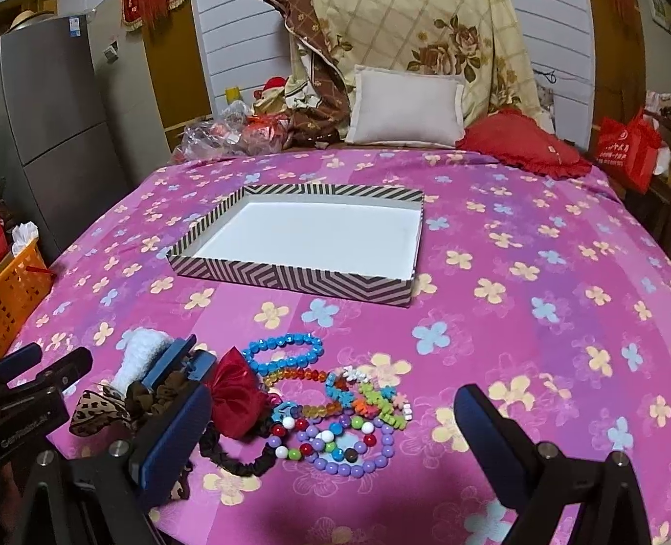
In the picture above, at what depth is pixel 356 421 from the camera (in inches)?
7.74

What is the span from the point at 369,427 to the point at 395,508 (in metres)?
0.064

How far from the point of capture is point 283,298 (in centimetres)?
32.8

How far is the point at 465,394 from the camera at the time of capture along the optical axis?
3.69 inches

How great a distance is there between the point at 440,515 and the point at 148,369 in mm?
270

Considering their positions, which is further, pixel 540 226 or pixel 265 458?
pixel 540 226

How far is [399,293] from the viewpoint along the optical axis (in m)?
0.288

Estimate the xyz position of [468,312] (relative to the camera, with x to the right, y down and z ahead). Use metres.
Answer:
(0.137, 0.039, 0.285)

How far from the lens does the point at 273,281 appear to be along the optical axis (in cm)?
33.3

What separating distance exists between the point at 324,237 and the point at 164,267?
254 millimetres

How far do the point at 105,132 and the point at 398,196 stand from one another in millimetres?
1503

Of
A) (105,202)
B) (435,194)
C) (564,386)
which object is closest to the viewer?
(564,386)

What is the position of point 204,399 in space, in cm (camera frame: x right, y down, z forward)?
(-4.7, 4.4, 9.3)

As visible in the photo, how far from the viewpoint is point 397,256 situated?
0.368m

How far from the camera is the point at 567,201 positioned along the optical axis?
19.09 inches

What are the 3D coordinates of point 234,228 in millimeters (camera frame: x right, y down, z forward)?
(-166, -75, 474)

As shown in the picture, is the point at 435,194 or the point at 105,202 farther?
the point at 105,202

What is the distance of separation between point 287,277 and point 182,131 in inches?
56.19

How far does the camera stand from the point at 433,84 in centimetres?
90.2

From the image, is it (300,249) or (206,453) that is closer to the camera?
(206,453)

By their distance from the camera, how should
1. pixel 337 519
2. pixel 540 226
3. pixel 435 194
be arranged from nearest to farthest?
pixel 337 519 < pixel 540 226 < pixel 435 194

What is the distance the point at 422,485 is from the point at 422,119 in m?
0.999

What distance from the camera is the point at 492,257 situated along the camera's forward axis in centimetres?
35.3
